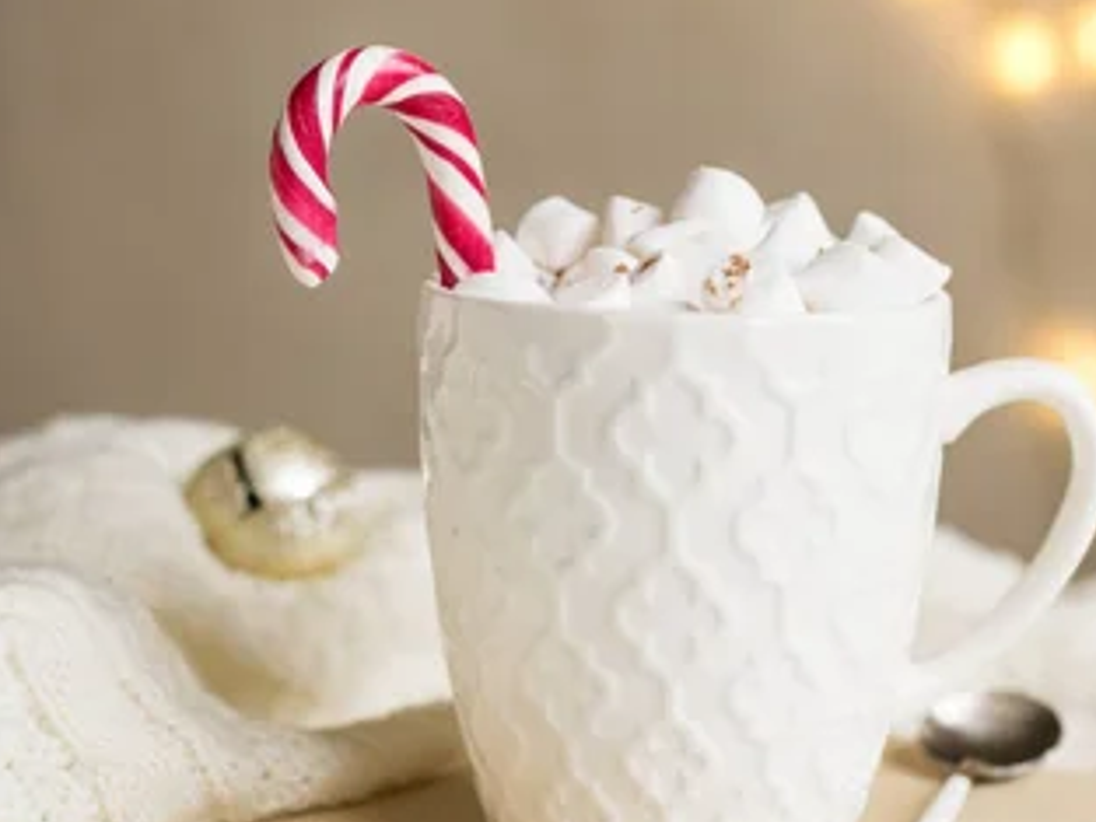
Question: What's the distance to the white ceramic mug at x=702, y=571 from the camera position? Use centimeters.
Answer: Depth: 61.1 cm.

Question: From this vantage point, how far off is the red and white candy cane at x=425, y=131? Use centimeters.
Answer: Its depth is about 64.0 cm.

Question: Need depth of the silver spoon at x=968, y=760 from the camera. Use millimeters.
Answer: Approximately 701 mm.

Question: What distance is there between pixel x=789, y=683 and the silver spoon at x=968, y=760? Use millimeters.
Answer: My estimate is 90 mm.

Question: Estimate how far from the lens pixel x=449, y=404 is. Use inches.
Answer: Maybe 24.6 in.

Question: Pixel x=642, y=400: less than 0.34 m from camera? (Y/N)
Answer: N

